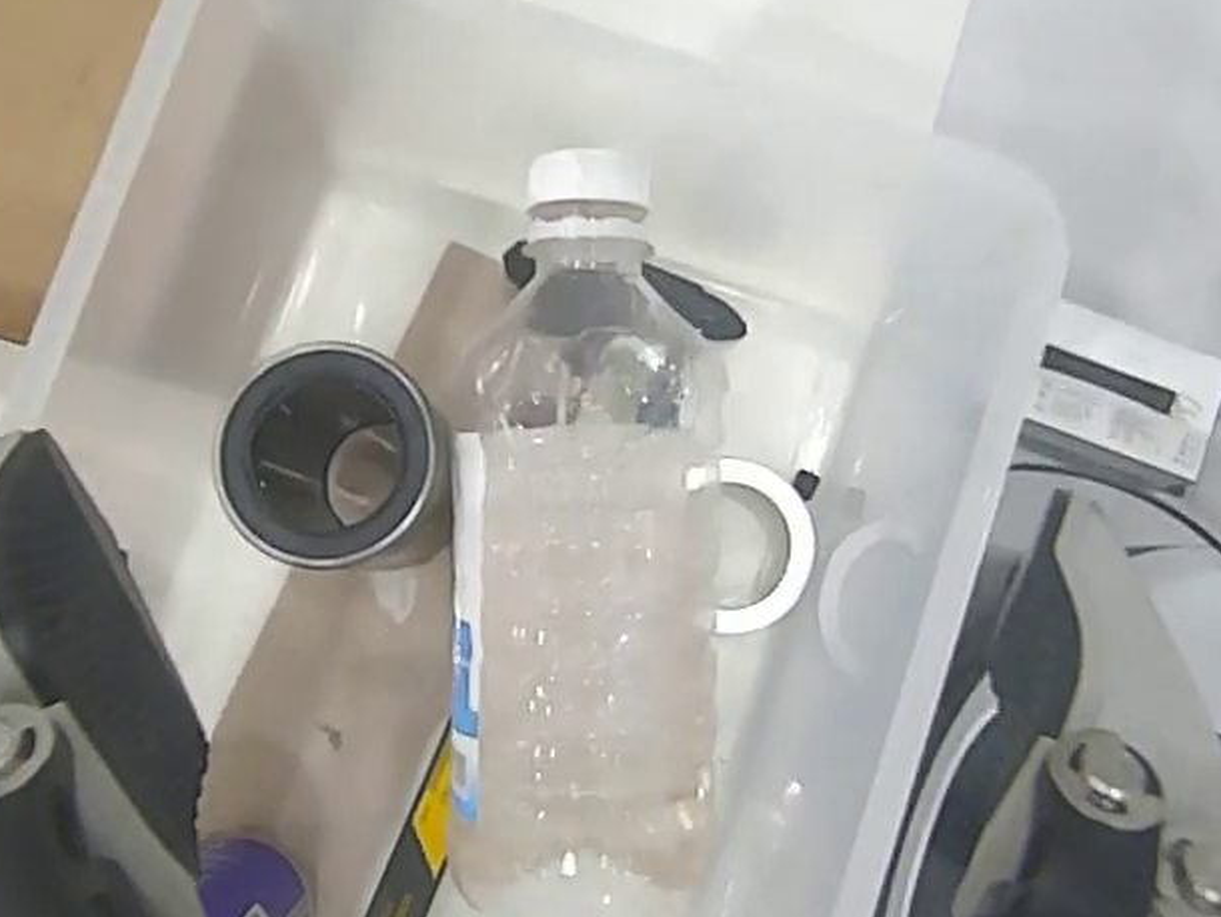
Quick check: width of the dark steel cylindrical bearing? roughly 53 mm
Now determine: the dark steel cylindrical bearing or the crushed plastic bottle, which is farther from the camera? the dark steel cylindrical bearing
